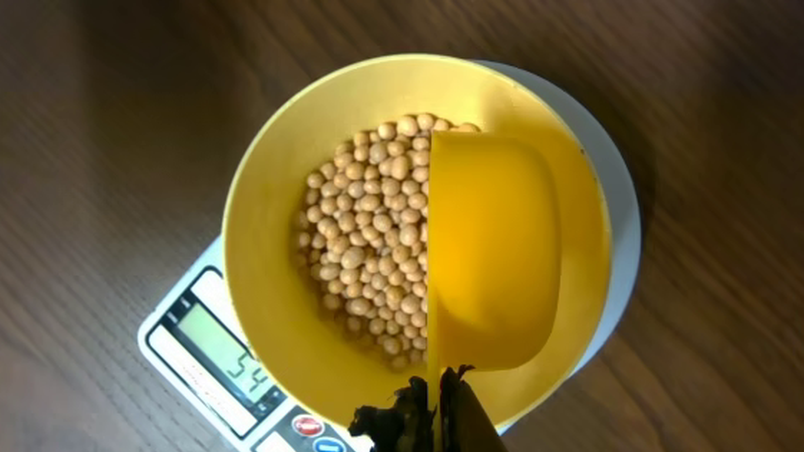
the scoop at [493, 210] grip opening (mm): 31
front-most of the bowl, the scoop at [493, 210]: scoop
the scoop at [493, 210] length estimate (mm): 56
